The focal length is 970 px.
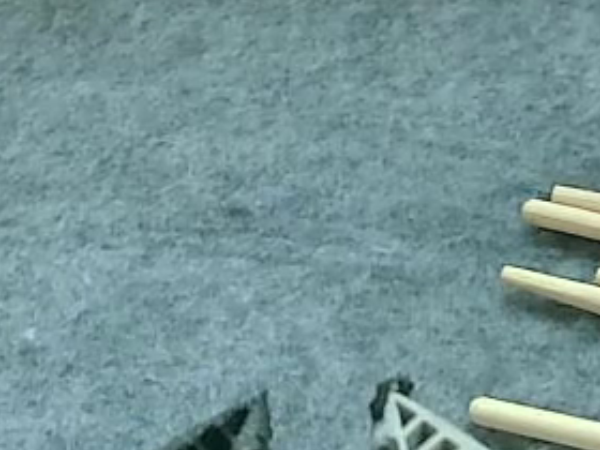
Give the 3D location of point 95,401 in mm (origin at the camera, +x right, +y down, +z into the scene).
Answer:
(-47, 41, 223)

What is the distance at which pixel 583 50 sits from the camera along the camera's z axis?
9.29 inches

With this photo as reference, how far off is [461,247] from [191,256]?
0.067 meters

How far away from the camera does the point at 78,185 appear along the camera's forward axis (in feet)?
0.871

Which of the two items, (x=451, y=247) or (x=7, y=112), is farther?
(x=7, y=112)

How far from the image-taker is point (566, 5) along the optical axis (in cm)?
24.6

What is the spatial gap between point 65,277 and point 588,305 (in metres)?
0.130

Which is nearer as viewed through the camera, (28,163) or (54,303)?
(54,303)

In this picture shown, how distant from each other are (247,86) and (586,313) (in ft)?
0.376

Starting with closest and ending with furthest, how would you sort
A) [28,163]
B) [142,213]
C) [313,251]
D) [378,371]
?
[378,371] < [313,251] < [142,213] < [28,163]

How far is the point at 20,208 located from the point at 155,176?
0.134ft

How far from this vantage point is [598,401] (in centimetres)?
18.6

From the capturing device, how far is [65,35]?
0.306 m

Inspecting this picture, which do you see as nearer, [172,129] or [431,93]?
[431,93]

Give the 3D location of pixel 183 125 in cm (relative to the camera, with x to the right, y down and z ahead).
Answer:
(-3.2, -2.7, 26.5)

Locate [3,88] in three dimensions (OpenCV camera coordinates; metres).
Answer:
(-0.091, -0.042, 0.300)

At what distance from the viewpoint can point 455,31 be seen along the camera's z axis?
0.830ft

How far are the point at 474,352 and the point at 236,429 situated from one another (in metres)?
0.088

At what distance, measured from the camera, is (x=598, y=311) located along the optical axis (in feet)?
0.632

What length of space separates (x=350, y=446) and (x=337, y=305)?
34 millimetres

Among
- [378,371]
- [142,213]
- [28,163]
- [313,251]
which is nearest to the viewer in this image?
[378,371]

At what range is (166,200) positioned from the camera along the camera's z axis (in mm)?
252

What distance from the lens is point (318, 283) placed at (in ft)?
0.726
